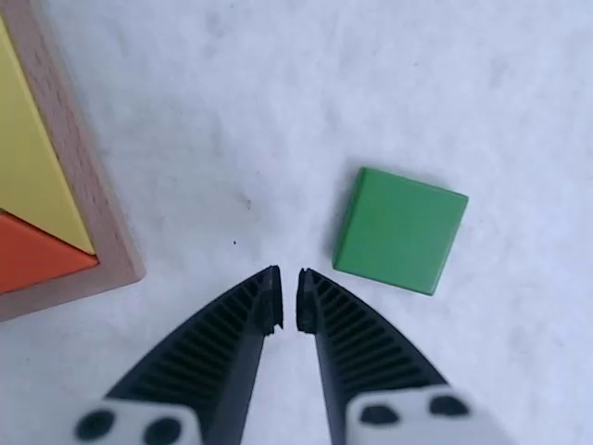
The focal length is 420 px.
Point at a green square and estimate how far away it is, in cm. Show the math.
Location: (400, 229)
Edges: (344, 216), (451, 246)
Span in the image = √((451 - 344)² + (246 - 216)²) = 111 px
Physical span ≈ 3.7 cm
Distance from the camera = focal length × physical span / span in the image = 420 × 3.7 / 111 = 14.0 cm
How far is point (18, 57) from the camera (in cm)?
13.2
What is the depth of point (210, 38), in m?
0.135
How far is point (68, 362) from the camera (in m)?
0.156
